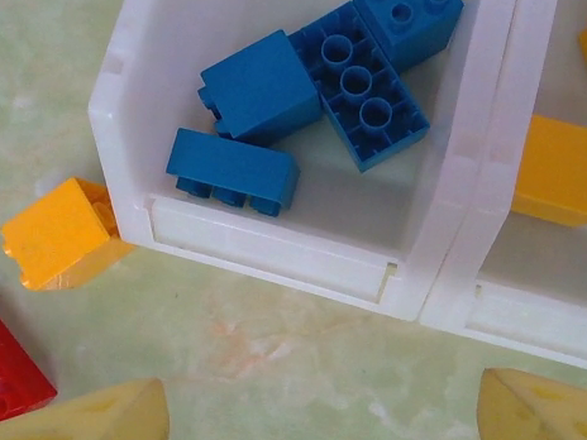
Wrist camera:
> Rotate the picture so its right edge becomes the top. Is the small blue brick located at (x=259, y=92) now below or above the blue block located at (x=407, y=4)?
Below.
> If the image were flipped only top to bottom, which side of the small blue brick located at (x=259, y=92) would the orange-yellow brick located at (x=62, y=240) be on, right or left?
Left.
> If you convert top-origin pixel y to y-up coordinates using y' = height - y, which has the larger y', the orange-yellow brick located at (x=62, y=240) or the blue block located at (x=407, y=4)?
The blue block.
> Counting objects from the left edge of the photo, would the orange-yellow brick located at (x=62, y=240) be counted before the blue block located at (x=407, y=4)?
Yes.
